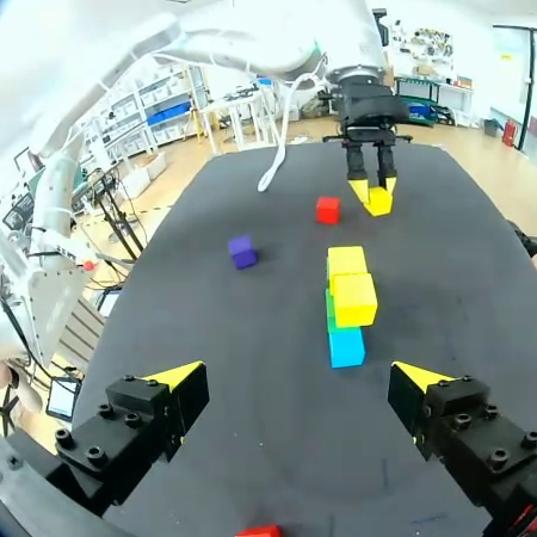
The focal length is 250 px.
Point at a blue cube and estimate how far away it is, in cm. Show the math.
Position in the image: (345, 340)
Edge pixels: (329, 348), (362, 346)
Apparent size = √((362 − 329)² + (348 − 346)²) = 33 px
Actual size ≈ 3.0 cm
Depth = focal length × actual size / apparent size = 250 × 3.0 / 33 = 22.7 cm
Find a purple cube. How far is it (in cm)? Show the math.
Position in the image: (242, 253)
Edge pixels: (236, 237), (249, 266)
Apparent size = √((249 − 236)² + (266 − 237)²) = 32 px
Actual size ≈ 4.2 cm
Depth = focal length × actual size / apparent size = 250 × 4.2 / 32 = 32.8 cm
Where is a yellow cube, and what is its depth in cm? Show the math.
Position in the image: (356, 292)
Edge pixels: (354, 275), (356, 326)
Apparent size = √((356 − 354)² + (326 − 275)²) = 51 px
Actual size ≈ 4.0 cm
Depth = focal length × actual size / apparent size = 250 × 4.0 / 51 = 19.6 cm
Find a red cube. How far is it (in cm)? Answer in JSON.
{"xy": [327, 208], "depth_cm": 36.6}
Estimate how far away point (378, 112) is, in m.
0.248
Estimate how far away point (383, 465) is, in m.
0.167
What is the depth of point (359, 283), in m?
0.191
